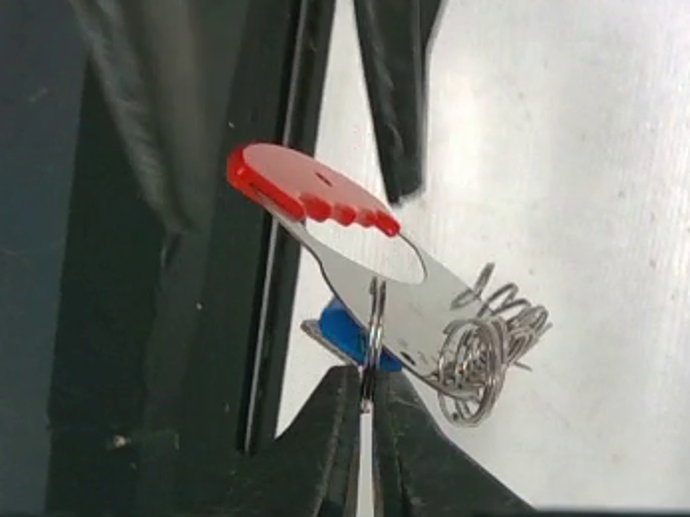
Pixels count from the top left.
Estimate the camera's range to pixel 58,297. 51.2cm
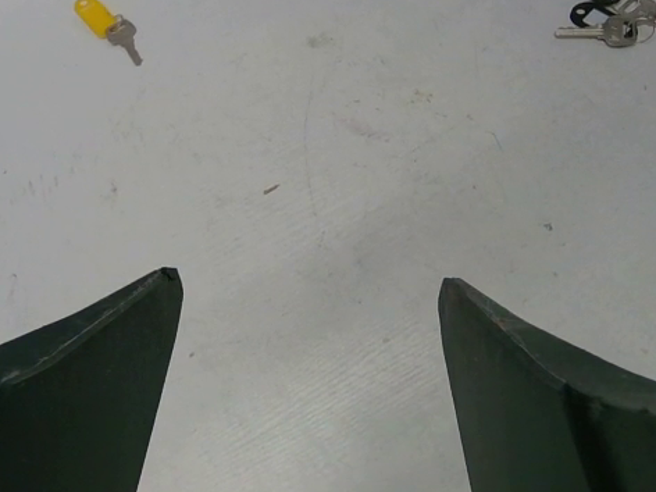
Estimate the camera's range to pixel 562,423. 7.3cm
